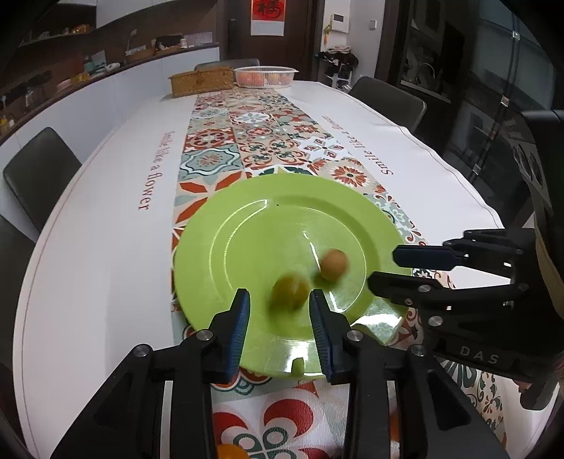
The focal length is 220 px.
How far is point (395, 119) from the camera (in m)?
0.54
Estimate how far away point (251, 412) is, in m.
0.12
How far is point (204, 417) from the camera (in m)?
0.04
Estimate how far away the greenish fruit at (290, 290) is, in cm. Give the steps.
True size ≈ 3.1 cm
Endpoints: (287, 311), (294, 273)
Size in pixels = √((294 - 287)² + (311 - 273)²) = 39 px
Distance from the camera = focal length · true size / size in pixels = 220 · 3.1 / 39 = 17.5 cm
